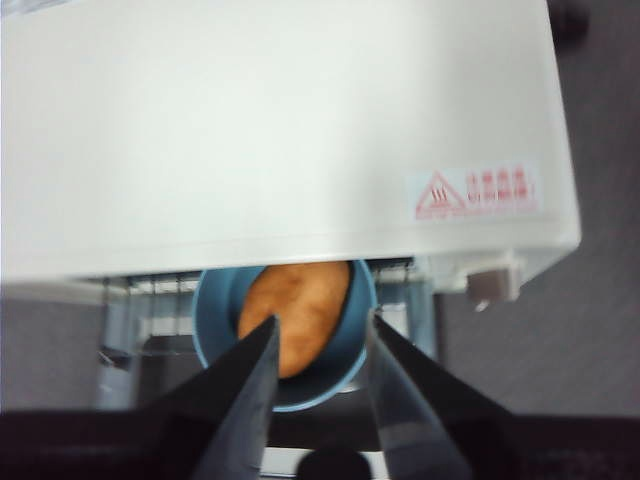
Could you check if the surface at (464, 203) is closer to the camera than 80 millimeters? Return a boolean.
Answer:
False
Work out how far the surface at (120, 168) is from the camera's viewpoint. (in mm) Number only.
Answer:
247
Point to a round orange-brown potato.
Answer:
(296, 315)
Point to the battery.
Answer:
Battery not found
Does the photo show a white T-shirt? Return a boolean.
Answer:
False
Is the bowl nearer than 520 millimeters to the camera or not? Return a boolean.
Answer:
True
